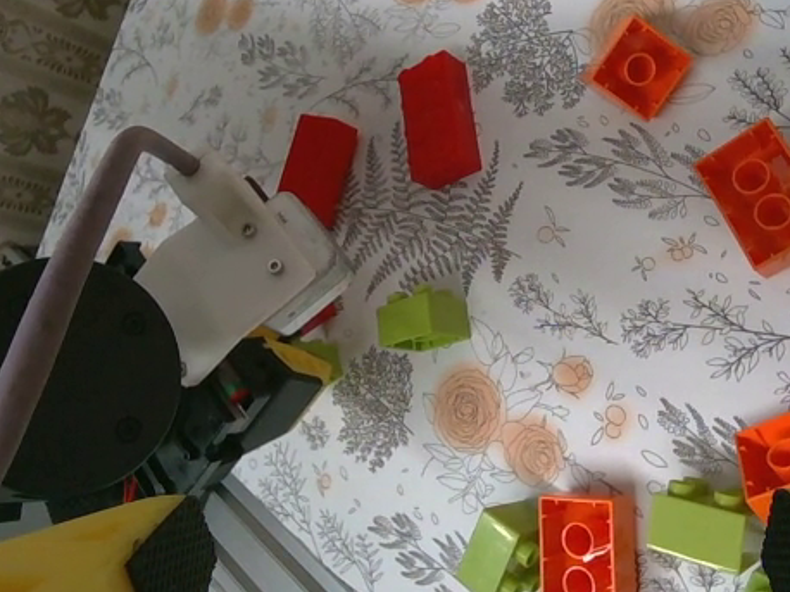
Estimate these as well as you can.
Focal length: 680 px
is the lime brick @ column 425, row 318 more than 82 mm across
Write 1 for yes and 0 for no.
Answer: 0
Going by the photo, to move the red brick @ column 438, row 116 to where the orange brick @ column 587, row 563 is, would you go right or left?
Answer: right
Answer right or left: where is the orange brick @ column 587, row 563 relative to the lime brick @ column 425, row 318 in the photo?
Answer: right
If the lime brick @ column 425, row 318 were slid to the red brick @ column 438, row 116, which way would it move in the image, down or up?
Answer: up
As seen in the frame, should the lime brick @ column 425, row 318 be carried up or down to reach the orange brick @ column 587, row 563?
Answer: down
